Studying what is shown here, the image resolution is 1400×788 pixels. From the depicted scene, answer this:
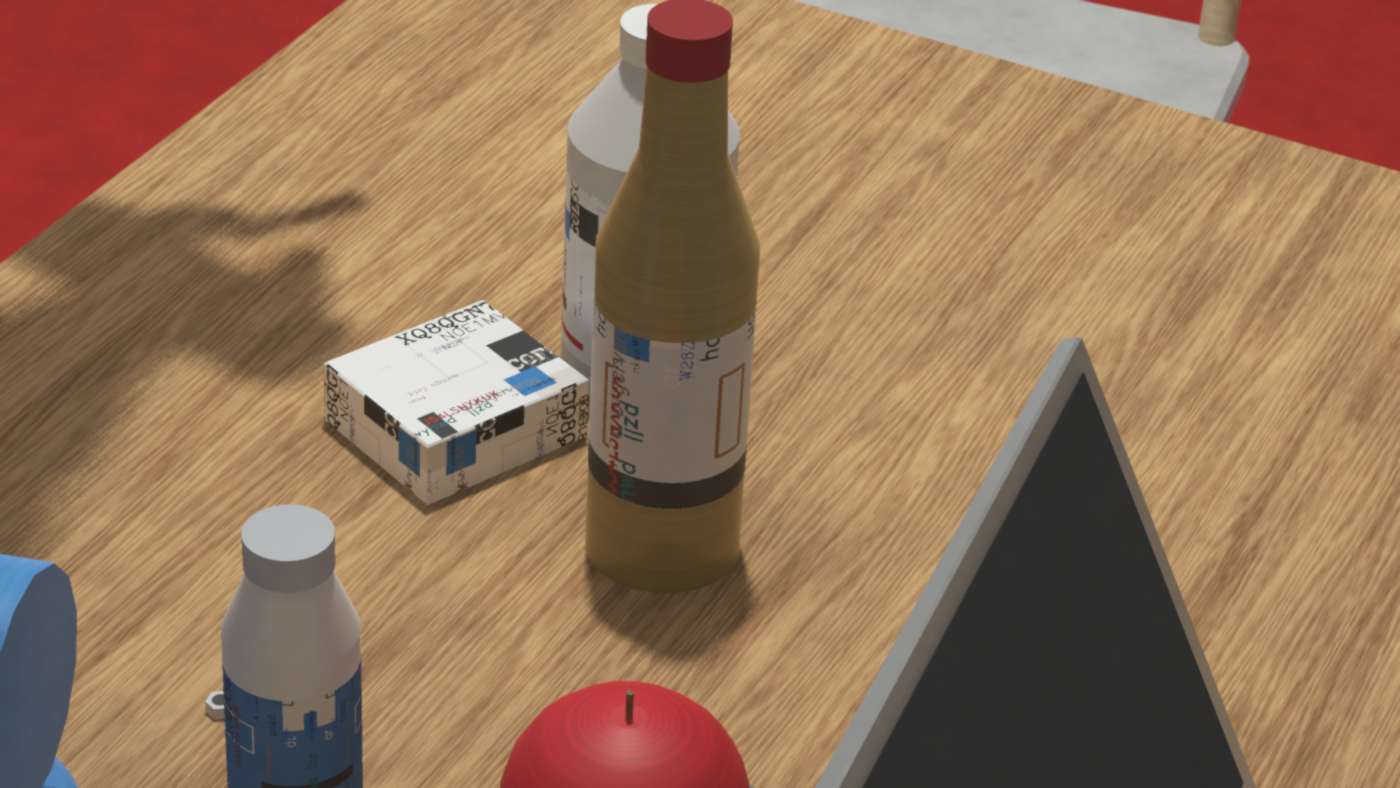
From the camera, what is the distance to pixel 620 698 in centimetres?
109.4

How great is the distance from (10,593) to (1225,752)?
41.8cm

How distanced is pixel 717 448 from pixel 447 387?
13.8cm

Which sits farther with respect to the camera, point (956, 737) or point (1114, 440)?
point (1114, 440)

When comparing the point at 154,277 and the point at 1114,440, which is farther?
the point at 154,277

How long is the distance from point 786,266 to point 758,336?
0.057 meters

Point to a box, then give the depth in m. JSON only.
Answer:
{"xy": [455, 401], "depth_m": 1.310}

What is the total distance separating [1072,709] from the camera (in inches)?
41.18

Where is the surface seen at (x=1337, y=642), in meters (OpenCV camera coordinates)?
(0.242, 0.094, 1.259)

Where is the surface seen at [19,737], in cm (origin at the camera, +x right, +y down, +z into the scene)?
(-21.4, 10.8, 104.4)

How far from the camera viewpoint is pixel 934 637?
0.972 metres

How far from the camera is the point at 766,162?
1528 millimetres

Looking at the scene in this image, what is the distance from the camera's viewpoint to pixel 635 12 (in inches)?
51.32

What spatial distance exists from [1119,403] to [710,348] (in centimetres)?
24.9

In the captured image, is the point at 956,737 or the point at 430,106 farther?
the point at 430,106

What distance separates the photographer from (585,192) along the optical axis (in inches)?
51.82

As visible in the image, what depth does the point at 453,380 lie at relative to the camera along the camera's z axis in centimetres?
132.2

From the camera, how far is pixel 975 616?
0.996 m
